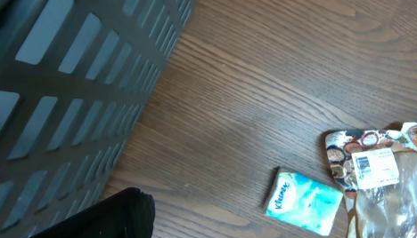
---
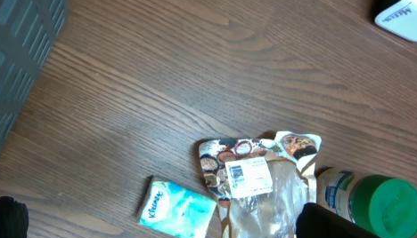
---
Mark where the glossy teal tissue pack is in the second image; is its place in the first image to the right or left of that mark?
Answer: right
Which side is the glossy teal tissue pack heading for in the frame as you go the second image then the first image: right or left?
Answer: right
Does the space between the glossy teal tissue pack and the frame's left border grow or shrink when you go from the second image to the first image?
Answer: grow
